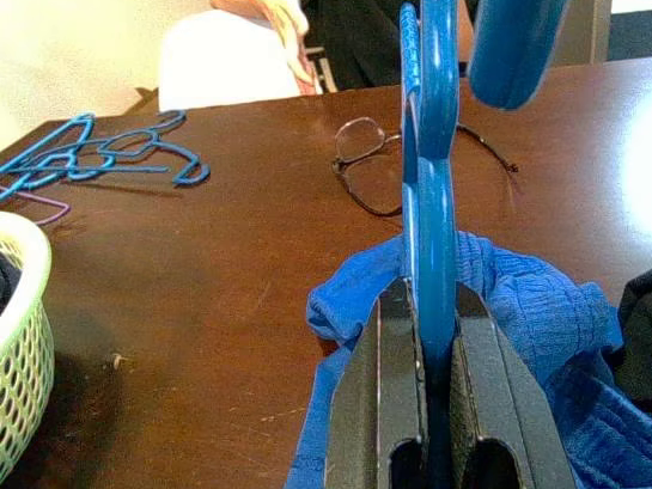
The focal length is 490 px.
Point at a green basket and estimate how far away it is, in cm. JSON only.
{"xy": [25, 329], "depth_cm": 28.6}
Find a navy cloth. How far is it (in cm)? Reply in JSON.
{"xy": [631, 469], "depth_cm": 18.6}
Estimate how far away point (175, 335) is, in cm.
36.2
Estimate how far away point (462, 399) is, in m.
0.073
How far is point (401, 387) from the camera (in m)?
0.073
